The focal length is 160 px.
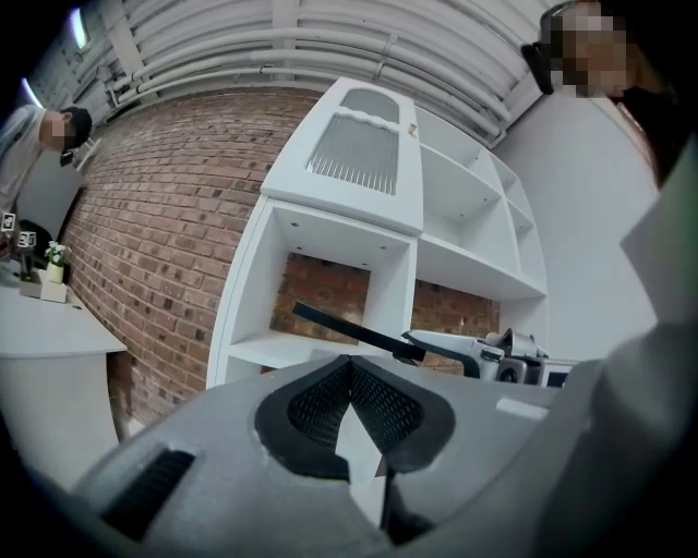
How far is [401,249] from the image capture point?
31.0 centimetres

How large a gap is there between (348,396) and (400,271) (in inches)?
9.63

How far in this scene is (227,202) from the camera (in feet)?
1.721

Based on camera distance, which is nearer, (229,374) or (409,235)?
(229,374)

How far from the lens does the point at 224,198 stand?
524 millimetres

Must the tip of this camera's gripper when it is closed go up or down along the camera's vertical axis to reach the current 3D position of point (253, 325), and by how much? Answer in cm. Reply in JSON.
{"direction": "down", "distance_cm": 3.9}

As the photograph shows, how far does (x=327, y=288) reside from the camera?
538mm

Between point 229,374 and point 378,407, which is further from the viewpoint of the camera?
point 229,374

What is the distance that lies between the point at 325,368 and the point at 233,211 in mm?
675

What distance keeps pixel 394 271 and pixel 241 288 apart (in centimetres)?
27.7

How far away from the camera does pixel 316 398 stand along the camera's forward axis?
0.234 ft

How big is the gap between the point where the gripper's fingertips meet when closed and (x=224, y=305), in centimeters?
20.9

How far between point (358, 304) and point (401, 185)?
0.382 m

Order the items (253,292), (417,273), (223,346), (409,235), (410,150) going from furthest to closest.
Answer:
1. (417,273)
2. (410,150)
3. (409,235)
4. (253,292)
5. (223,346)

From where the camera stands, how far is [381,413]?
0.242 feet

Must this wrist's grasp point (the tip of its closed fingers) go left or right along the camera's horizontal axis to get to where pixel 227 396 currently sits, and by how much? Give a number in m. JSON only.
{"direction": "left", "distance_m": 0.060}

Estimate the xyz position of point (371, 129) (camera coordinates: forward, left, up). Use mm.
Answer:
(333, -57, 377)

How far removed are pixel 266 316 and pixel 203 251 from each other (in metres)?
0.389

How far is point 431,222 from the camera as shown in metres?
0.613

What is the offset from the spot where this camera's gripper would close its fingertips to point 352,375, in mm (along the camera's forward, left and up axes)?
(-11, 5, -12)

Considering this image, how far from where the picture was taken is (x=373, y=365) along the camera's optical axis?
9.1 cm

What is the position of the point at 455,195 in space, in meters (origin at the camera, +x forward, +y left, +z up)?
(0.507, -0.390, 0.299)

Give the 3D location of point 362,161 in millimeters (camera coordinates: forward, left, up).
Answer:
(296, -28, 236)

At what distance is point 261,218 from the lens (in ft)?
0.787

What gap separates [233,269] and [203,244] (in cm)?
45.6

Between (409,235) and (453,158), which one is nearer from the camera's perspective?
(409,235)

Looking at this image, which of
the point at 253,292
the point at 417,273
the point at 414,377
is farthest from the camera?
the point at 417,273
